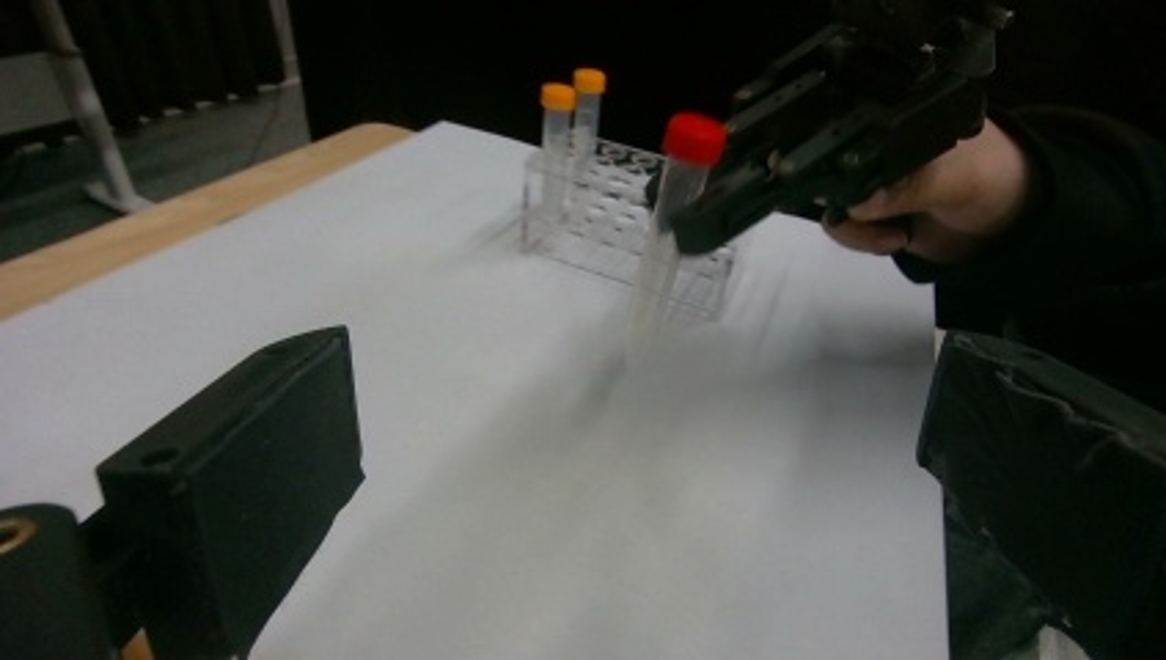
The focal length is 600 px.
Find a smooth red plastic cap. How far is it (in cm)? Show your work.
Location: (694, 136)
Endpoints: (667, 129), (722, 146)
Size in pixels = √((722 − 667)² + (146 − 129)²) = 58 px
Real size ≈ 2.1 cm
Depth = focal length × real size ÷ size in pixels = 600 × 2.1 ÷ 58 = 21.7 cm
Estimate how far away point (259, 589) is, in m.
0.07
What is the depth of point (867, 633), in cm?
24.2
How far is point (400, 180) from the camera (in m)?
0.53
